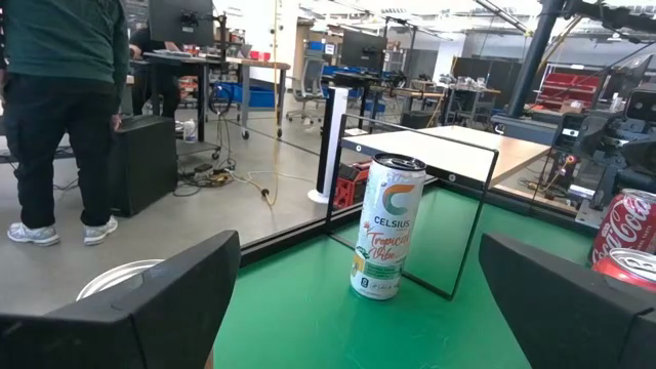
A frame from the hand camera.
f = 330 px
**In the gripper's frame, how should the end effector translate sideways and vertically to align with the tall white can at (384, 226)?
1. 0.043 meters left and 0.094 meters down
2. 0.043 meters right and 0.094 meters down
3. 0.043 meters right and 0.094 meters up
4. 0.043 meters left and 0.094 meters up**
2. 0.043 meters right and 0.094 meters down

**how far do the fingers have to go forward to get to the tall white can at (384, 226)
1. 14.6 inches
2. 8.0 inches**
2. 8.0 inches

